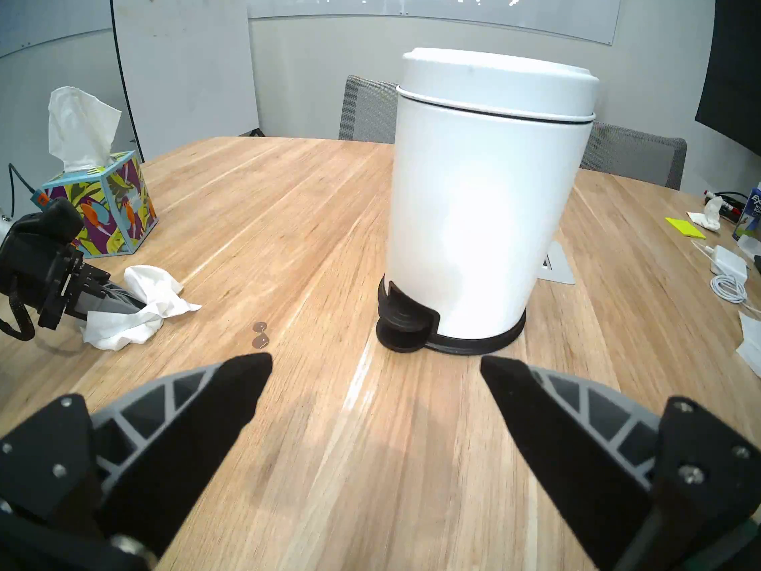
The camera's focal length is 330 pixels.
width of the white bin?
About 14.6 cm
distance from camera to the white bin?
About 21.6 cm
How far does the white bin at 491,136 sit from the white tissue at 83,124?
About 53.0 cm
